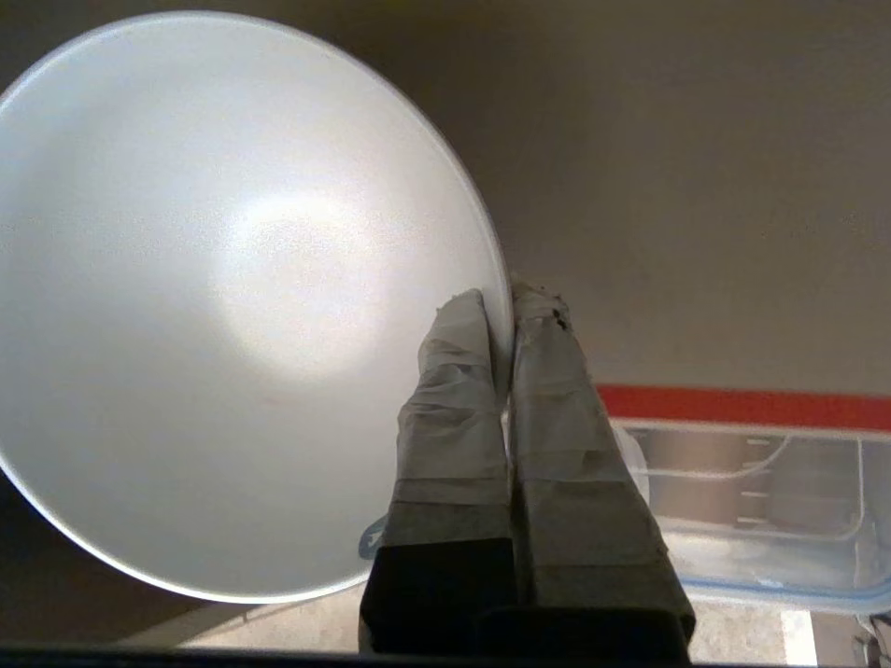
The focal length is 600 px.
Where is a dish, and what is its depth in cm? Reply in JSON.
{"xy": [204, 299], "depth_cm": 16.3}
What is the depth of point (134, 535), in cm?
13.4
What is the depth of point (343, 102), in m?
0.126
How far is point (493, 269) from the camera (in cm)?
11.2
